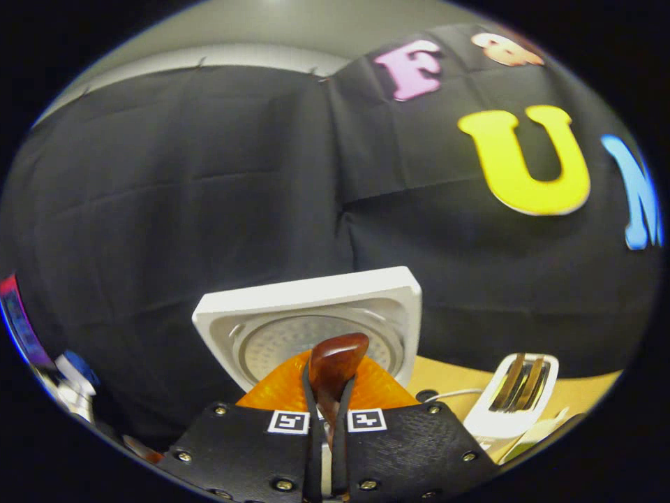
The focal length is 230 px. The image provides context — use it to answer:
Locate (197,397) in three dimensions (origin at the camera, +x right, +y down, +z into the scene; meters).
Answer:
(-0.609, 0.739, 0.657)

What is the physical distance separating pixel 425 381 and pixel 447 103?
0.82 metres

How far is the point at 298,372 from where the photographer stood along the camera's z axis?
0.11 m

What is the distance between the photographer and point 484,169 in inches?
15.92

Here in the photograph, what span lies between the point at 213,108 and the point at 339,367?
0.94 meters

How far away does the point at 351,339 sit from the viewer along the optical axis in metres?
0.10

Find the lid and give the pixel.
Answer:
[310, 321]

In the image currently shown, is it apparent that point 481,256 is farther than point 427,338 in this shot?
No

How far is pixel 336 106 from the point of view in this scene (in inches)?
24.03

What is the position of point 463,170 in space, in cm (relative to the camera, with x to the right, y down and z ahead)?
(30.8, -22.0, 44.4)

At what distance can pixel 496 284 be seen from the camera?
426 millimetres

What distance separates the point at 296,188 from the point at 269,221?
151 mm

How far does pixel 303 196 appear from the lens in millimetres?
669

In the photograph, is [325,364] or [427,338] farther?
[427,338]

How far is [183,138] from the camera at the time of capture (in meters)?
0.56

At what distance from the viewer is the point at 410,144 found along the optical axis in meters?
0.50

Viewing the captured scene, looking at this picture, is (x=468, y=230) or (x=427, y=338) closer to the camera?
(x=468, y=230)

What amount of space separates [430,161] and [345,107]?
13.85 inches
